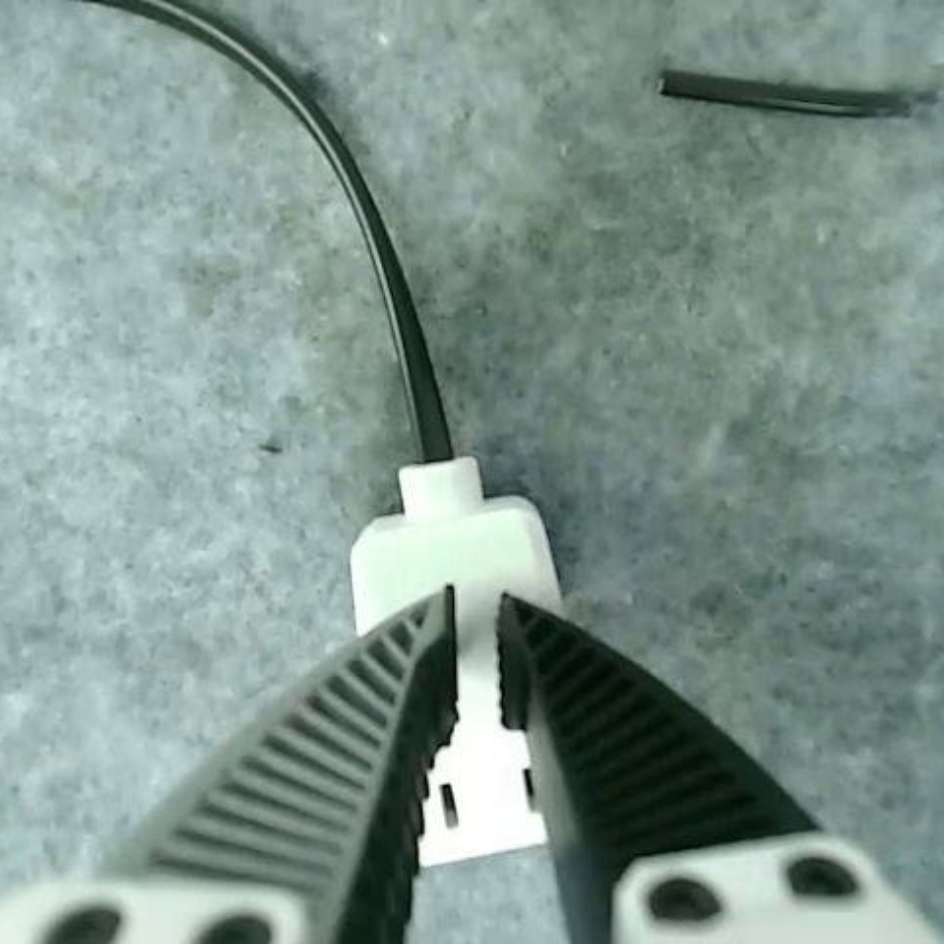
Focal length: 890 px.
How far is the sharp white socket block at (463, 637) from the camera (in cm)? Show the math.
Physical span ≈ 5.4 cm
Opposite edges: (429, 465), (506, 851)
Apparent span = √((506 − 429)² + (851 − 465)²) = 394 px
Depth = focal length × physical span / apparent span = 890 × 5.4 / 394 = 12.2 cm
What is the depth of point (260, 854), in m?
0.075
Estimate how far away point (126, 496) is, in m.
0.131
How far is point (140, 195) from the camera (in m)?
0.124
